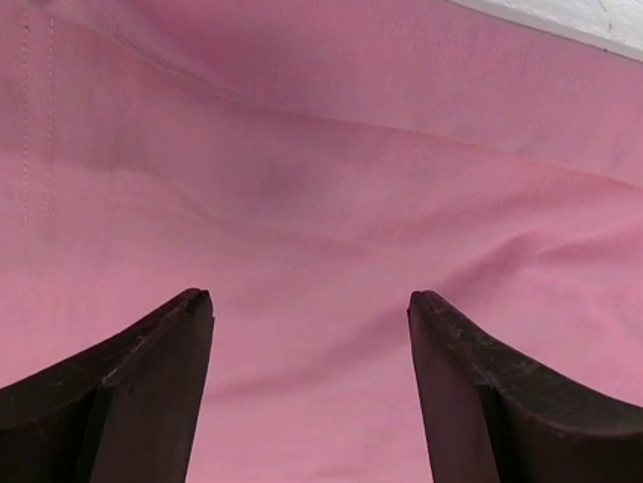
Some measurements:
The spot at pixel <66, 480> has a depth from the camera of 7.1 cm.
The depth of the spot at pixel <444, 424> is 10.7 cm.
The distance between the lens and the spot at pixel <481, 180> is 18.2 cm.
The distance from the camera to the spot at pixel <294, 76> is 15.8 cm.
